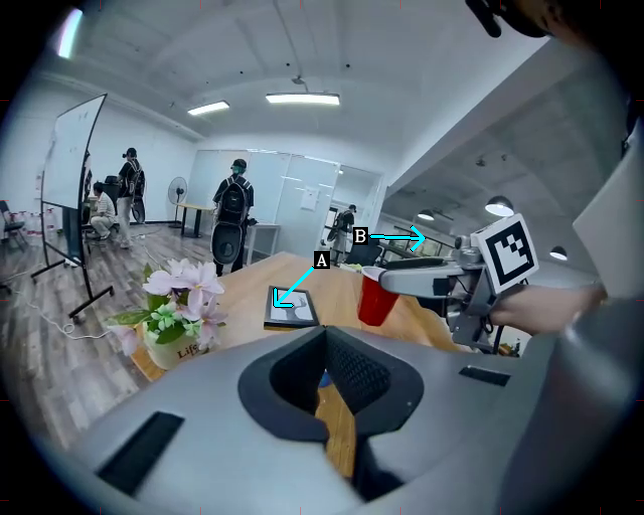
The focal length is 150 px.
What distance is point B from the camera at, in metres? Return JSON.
{"estimate_m": 5.3}
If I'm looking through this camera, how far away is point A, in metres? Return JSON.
{"estimate_m": 0.4}
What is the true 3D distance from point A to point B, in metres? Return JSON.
{"estimate_m": 6.3}
